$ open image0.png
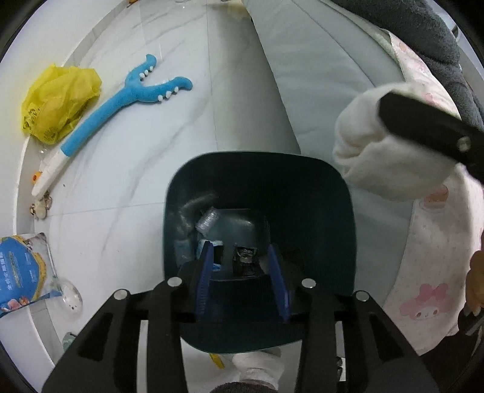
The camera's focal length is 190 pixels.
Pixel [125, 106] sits 46.8 centimeters from the camera.
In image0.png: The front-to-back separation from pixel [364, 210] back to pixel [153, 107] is 29.3 centimeters.
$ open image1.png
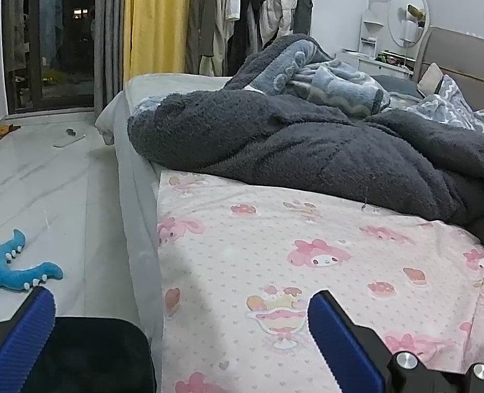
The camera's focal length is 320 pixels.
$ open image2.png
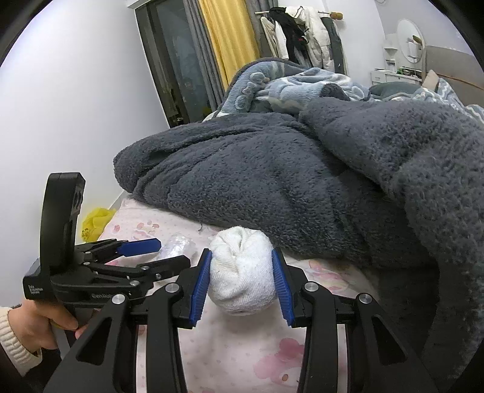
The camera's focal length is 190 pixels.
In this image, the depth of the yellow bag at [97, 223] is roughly 94.0 centimeters.
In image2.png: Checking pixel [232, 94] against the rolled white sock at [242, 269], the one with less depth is the rolled white sock at [242, 269].
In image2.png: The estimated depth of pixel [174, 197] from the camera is 27.1 centimeters.
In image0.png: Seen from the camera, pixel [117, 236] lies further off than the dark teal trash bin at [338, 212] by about 17.3 centimeters.
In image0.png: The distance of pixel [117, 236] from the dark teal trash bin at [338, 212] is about 49.2 centimeters.
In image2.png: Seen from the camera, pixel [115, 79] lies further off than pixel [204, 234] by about 92.9 centimeters.
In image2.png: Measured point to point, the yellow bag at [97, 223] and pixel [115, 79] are 138.0 centimeters apart.
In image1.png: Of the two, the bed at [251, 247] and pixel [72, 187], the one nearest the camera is the bed at [251, 247].
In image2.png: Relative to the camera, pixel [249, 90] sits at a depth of 46.4 centimeters.
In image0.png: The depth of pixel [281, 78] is 33.4 centimeters.
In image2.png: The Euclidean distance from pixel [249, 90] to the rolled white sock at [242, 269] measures 51.4 centimeters.
